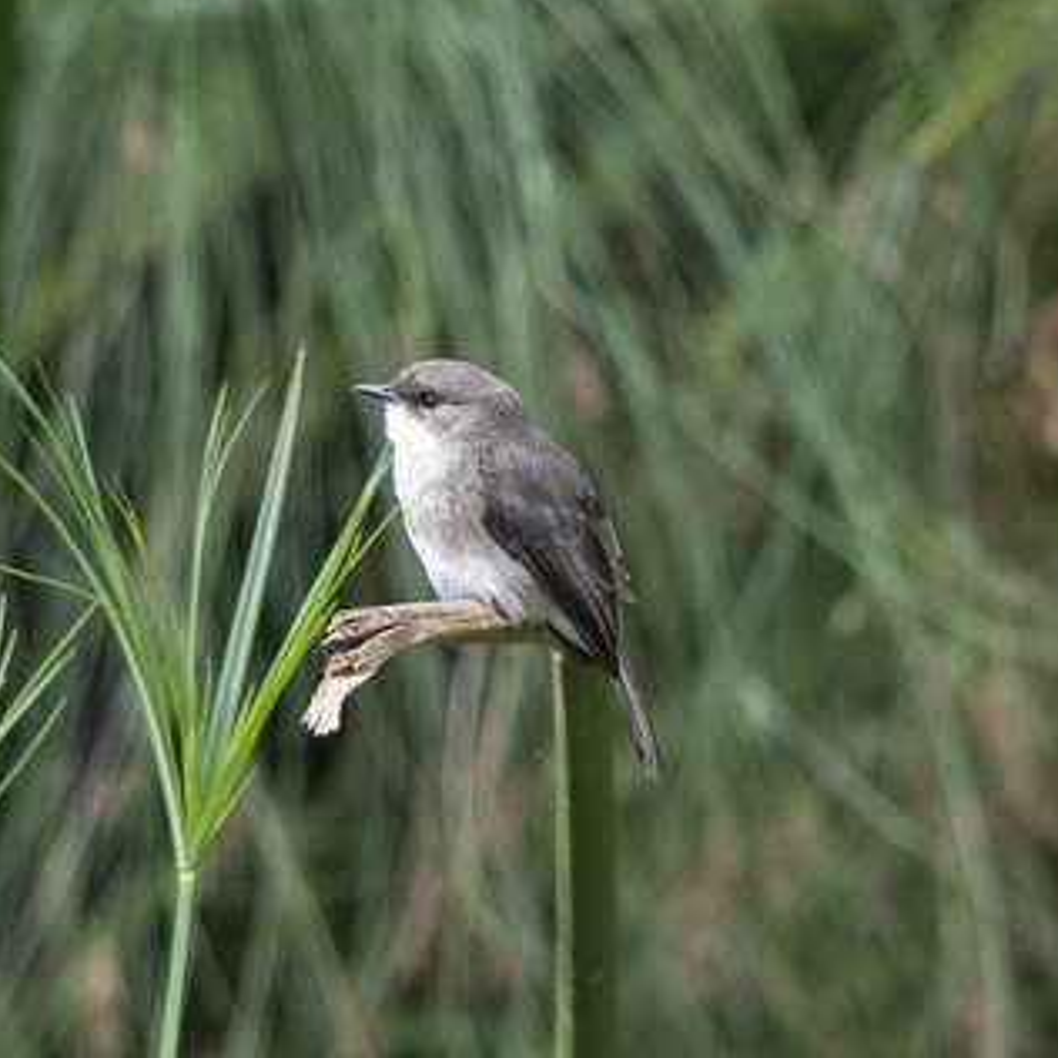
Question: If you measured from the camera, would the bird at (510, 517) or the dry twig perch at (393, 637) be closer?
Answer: The dry twig perch.

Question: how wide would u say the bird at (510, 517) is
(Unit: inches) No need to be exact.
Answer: Best guess: 2 in.

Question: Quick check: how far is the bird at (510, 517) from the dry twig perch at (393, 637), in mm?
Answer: It's about 212 mm.

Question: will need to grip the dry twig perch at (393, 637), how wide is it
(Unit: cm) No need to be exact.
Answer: The dry twig perch at (393, 637): about 1 cm.

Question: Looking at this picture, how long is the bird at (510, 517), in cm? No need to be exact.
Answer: It's about 14 cm long.

